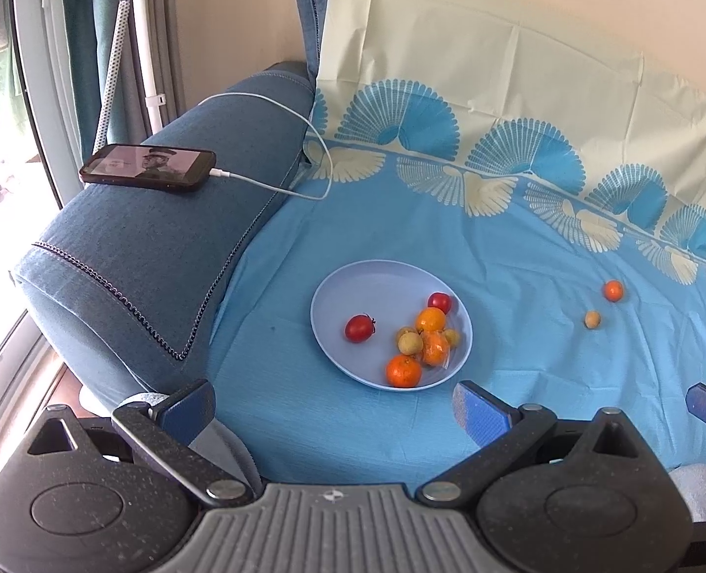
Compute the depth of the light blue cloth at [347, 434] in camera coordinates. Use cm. 34.3 cm
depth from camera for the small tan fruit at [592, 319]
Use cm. 46.9 cm
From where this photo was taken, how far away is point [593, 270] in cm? 56.6 cm
